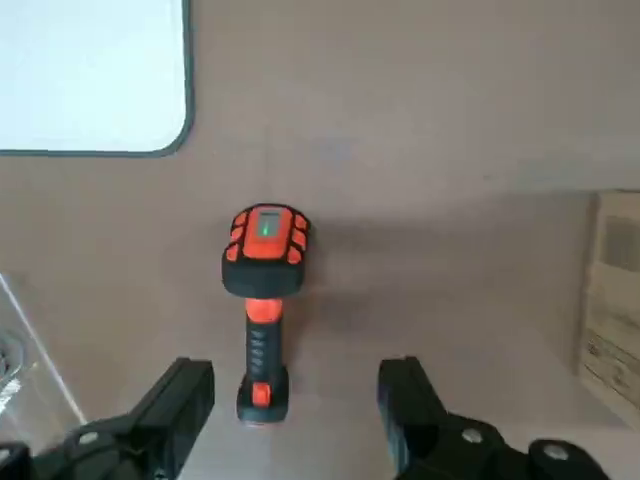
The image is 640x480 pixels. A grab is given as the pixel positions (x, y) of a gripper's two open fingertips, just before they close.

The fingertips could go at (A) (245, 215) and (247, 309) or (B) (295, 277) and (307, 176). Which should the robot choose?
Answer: A

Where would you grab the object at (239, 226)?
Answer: [[219, 238], [306, 296]]

